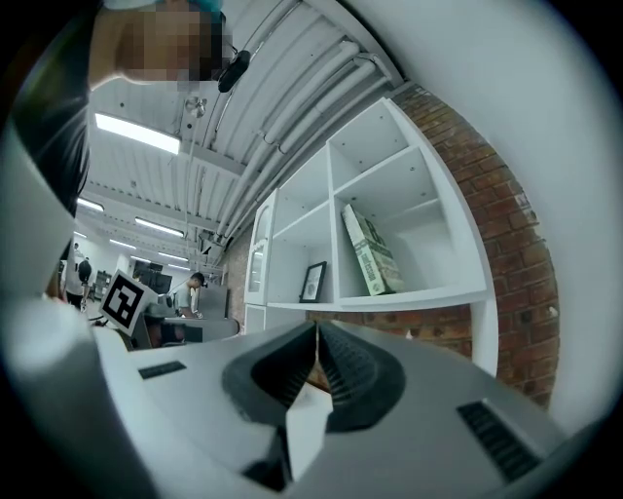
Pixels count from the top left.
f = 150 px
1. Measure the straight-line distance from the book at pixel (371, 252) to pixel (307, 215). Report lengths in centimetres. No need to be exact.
29 cm.
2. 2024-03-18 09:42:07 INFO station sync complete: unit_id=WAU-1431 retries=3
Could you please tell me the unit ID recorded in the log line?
WAU-1431
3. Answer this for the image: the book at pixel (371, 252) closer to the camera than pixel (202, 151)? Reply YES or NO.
YES.
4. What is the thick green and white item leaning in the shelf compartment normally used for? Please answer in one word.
Reading
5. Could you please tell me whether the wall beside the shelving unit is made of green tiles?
No, it's brick.
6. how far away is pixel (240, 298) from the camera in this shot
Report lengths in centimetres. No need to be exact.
186 cm.
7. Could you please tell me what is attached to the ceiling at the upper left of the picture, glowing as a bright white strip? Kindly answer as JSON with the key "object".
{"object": "ceiling light"}
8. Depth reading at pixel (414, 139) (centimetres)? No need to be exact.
26 cm.
